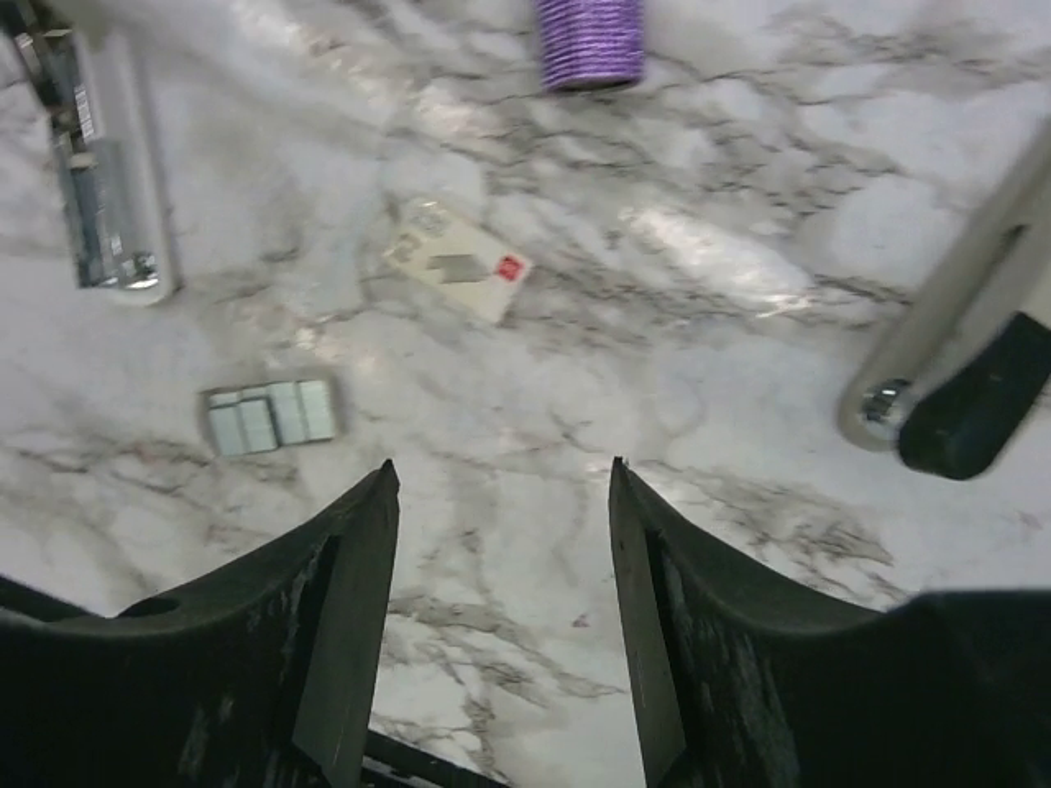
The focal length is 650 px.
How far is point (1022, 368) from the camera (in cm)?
22.9
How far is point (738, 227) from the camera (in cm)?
26.7
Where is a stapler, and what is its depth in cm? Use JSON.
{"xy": [82, 66], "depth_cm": 22.1}
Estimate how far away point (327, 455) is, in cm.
29.3
